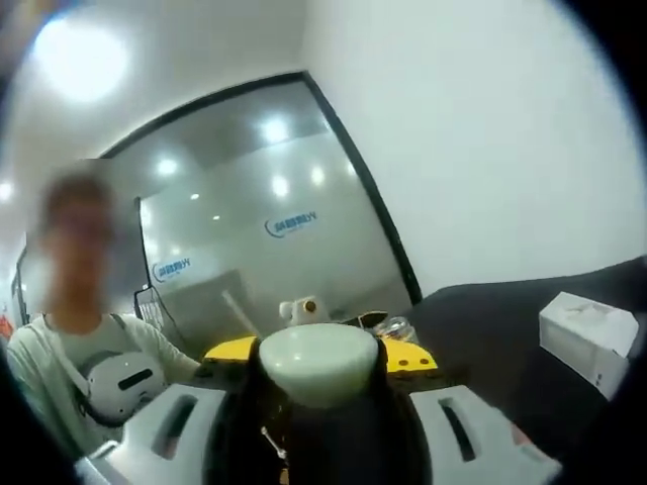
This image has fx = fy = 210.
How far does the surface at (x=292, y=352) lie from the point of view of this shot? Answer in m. 0.077m
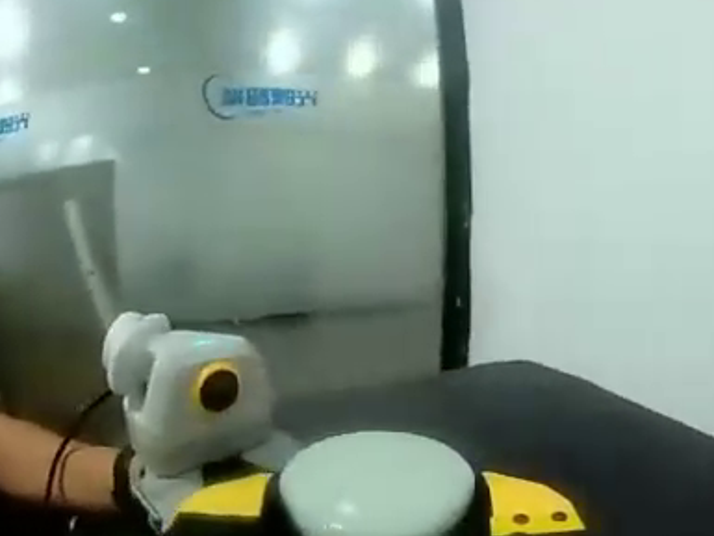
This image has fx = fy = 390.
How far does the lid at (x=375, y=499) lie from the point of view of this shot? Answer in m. 0.089m
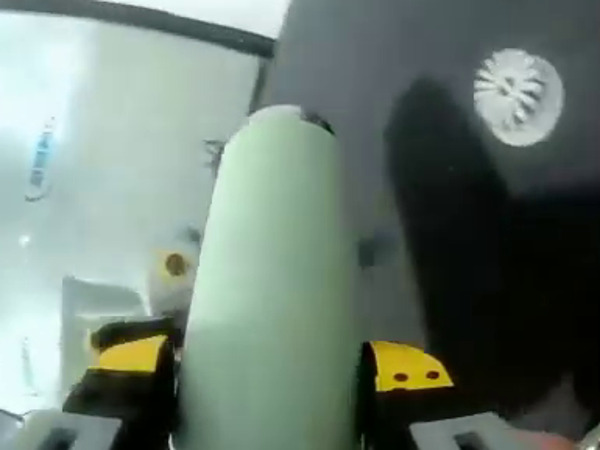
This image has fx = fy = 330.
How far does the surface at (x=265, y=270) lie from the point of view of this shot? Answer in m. 0.089m
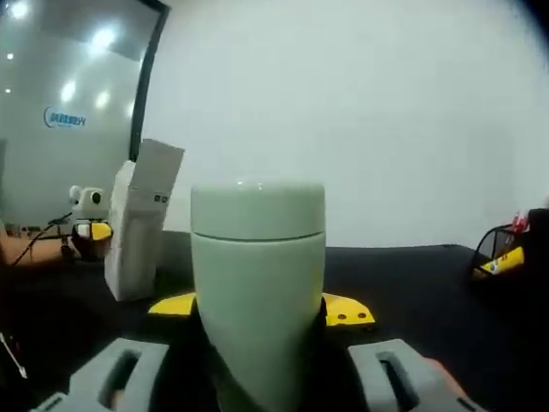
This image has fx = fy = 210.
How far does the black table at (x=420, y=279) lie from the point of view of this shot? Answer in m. 0.292m
